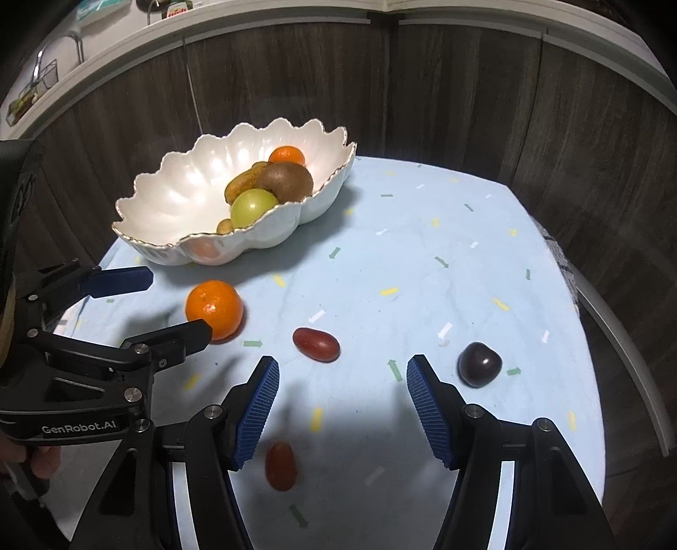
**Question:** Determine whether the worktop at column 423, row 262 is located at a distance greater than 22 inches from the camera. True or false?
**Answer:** false

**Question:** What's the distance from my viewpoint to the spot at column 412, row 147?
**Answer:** 20.8 inches

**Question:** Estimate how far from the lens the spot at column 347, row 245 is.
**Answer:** 9.5 inches

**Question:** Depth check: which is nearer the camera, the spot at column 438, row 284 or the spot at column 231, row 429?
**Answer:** the spot at column 231, row 429

